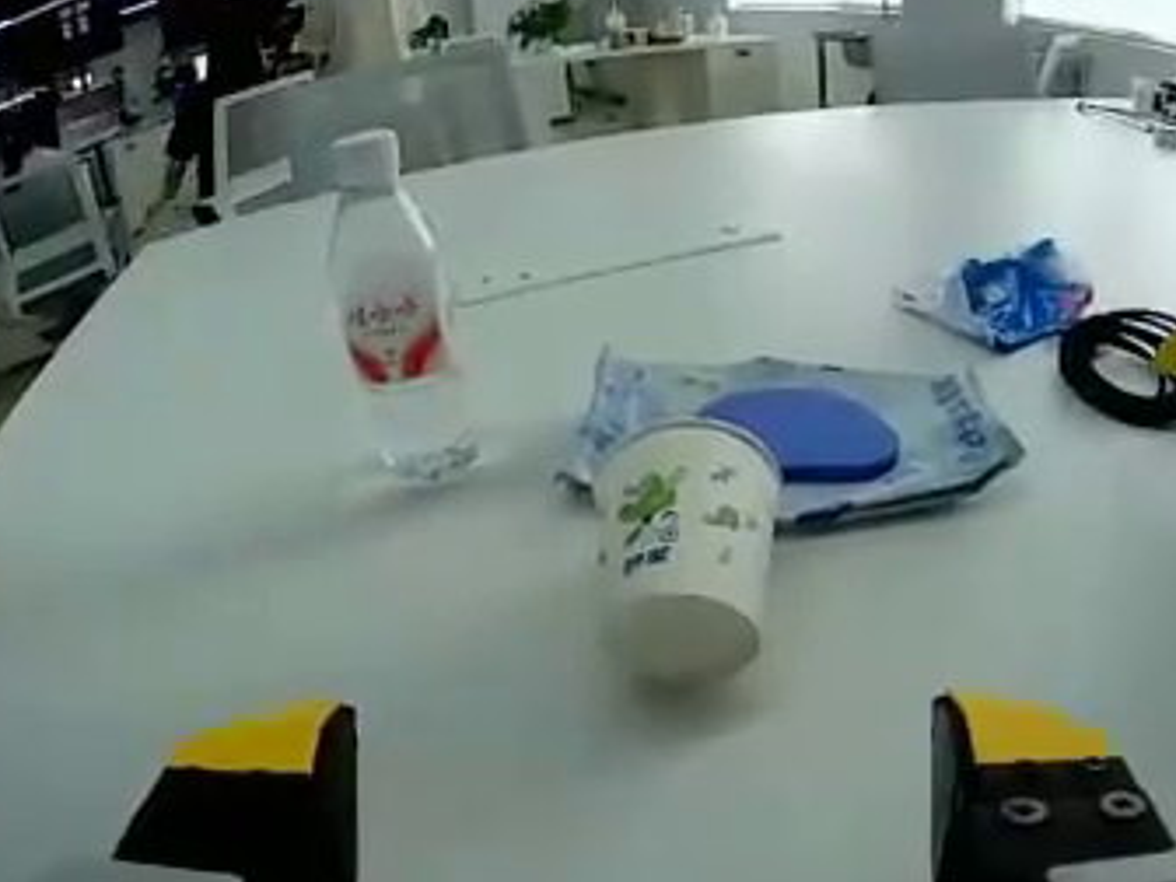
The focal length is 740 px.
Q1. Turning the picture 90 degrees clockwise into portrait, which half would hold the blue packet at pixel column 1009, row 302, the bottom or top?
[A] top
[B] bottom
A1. B

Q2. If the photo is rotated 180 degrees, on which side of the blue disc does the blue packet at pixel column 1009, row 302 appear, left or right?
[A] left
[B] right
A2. A

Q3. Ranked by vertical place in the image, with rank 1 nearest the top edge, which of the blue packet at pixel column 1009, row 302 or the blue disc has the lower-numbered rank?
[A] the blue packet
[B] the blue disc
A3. A

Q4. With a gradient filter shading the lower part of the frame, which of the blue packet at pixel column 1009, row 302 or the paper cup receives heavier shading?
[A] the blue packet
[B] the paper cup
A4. B

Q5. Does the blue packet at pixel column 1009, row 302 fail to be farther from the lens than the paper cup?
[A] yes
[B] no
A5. B

